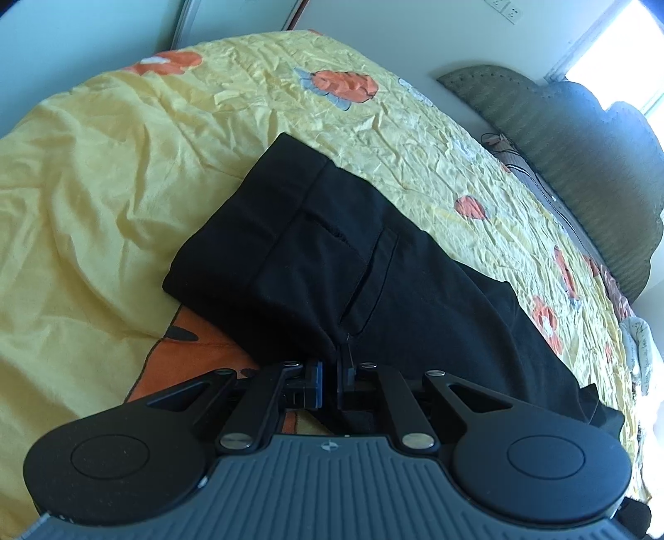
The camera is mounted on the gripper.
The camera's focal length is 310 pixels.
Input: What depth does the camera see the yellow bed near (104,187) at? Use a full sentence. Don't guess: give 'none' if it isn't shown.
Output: The yellow bed near (104,187) lies at roughly 0.146 m from the camera.
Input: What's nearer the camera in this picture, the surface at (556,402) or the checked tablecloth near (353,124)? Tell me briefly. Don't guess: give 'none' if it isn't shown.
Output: none
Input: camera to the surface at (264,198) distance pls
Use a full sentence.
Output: Judging by eye, the surface at (264,198) is 0.178 m from the camera.
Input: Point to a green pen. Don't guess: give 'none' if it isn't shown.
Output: none
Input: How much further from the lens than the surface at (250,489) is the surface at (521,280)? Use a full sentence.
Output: The camera's distance to the surface at (521,280) is greater than its distance to the surface at (250,489) by 0.338 m.
